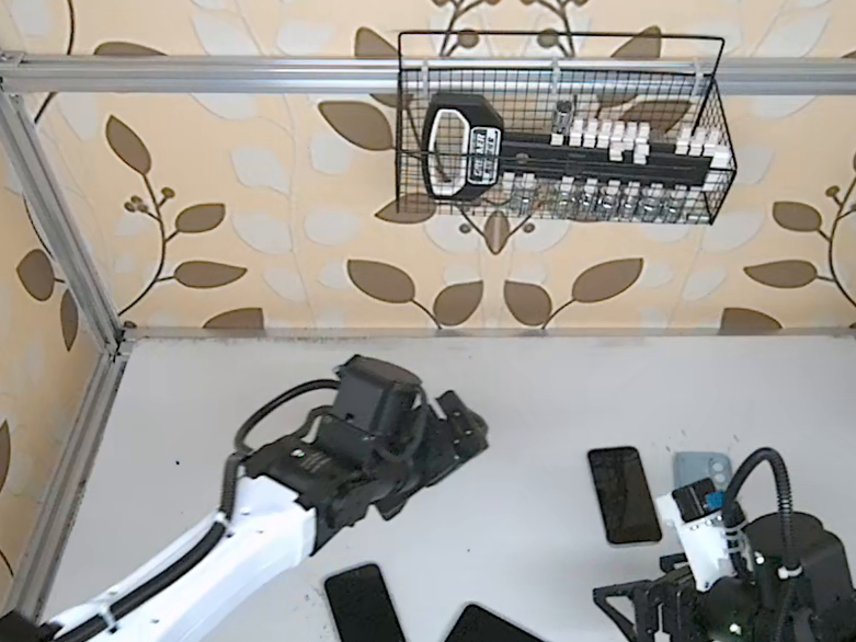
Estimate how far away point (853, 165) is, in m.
1.04
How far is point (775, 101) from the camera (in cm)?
97.4
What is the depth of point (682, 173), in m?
0.84
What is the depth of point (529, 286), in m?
1.20
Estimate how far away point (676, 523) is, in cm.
71.4
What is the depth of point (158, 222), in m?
1.11
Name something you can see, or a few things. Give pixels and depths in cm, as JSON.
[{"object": "black phone", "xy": [487, 640], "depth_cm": 92.3}, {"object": "black tool in basket", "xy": [468, 155], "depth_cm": 85.3}, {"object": "black phone", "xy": [375, 637], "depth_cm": 91.7}]
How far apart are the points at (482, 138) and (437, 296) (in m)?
0.40
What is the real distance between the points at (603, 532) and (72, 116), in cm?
83.9
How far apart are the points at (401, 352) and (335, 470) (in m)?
0.64
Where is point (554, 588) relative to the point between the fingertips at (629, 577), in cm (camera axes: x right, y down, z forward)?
-5.8, 3.8, 12.7
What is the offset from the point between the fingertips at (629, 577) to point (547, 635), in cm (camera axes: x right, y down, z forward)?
-6.6, 9.1, 12.2
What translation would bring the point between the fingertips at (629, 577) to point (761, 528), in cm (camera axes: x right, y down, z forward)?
6.5, -7.2, -16.5
